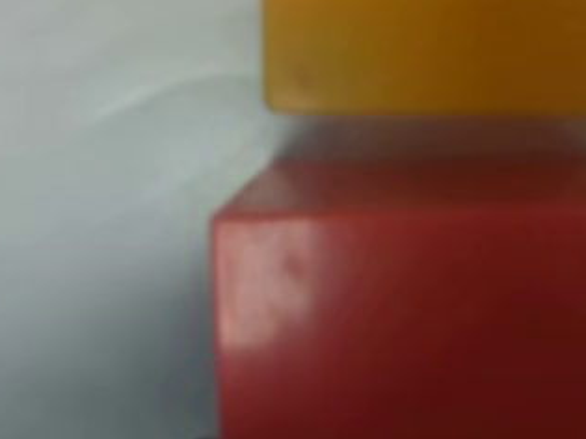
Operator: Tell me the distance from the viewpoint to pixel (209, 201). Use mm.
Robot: It's 133 mm away.
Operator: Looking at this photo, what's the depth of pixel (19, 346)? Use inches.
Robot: I'd say 5.4 in.
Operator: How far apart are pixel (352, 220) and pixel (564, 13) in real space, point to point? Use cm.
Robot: 2.5 cm or so.
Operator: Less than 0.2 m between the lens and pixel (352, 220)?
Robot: yes
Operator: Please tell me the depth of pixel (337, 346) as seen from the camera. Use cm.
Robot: Its depth is about 9.3 cm.
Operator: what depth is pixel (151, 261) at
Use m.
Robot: Around 0.134 m.
